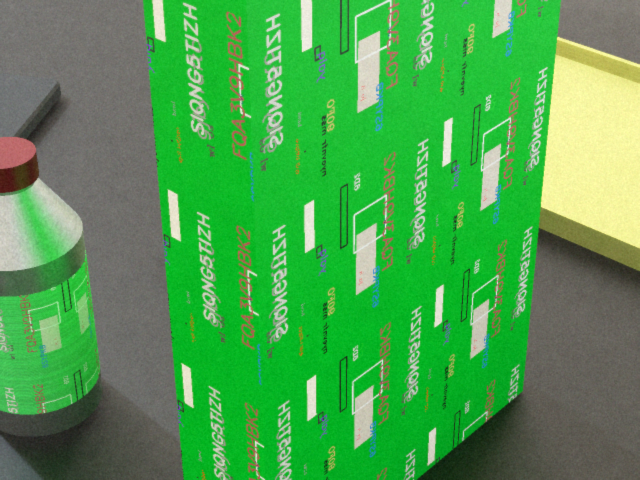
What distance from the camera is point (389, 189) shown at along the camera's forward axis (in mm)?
566

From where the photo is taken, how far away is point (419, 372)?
0.65 metres

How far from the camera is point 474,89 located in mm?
587

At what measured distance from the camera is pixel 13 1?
1.16 m

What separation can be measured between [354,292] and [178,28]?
5.70 inches

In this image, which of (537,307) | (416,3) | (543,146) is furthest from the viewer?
(537,307)

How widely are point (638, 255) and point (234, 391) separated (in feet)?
1.14

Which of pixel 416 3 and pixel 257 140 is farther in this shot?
pixel 416 3

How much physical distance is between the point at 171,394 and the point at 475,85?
0.844 ft

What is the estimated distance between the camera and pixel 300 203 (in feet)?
1.72

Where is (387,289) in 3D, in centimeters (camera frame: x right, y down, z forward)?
(2.9, 2.1, 59.5)

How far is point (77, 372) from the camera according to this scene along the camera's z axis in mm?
705

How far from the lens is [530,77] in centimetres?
61.9

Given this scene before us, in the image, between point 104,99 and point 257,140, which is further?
point 104,99

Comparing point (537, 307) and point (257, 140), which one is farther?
point (537, 307)

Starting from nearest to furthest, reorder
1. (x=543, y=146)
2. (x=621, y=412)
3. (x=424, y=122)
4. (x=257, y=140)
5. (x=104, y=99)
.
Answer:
(x=257, y=140), (x=424, y=122), (x=543, y=146), (x=621, y=412), (x=104, y=99)

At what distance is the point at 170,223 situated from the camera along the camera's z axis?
1.789 ft

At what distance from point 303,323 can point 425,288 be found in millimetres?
84

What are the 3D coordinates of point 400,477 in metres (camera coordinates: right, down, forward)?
(0.039, 0.114, 0.670)

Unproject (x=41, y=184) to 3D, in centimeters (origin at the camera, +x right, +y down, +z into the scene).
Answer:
(-13.4, -2.7, 66.9)

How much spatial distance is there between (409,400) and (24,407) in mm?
199

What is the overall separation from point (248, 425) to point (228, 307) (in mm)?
57

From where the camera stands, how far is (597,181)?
909 mm
